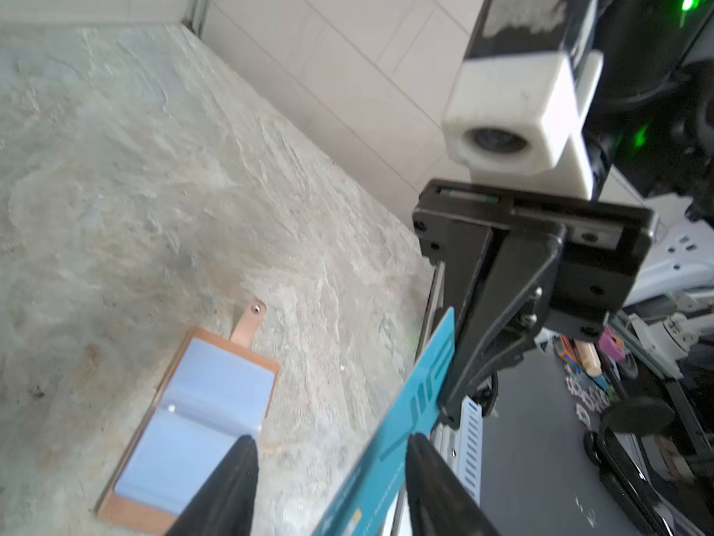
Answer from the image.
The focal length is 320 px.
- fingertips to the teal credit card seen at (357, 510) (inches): 0.8
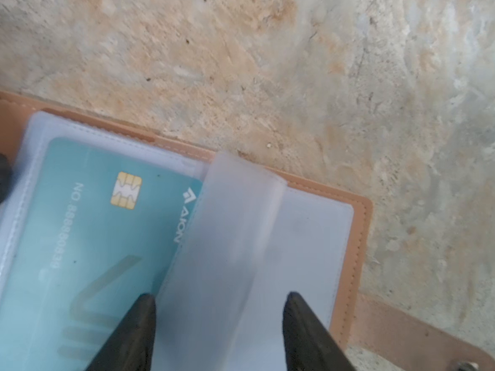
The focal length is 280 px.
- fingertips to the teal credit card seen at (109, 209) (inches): 1.8
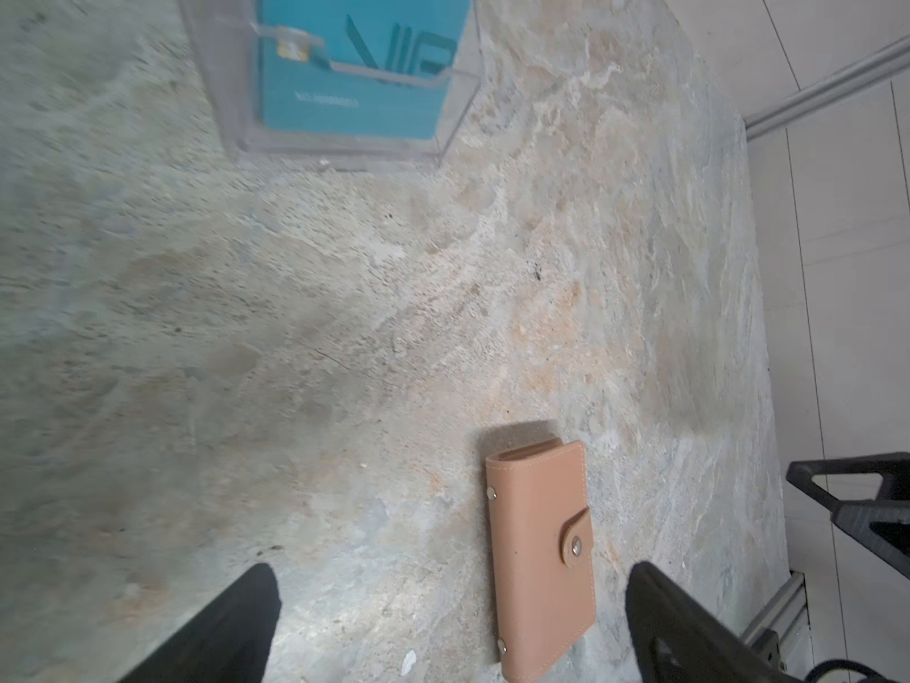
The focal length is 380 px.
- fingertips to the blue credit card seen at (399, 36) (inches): 7.2
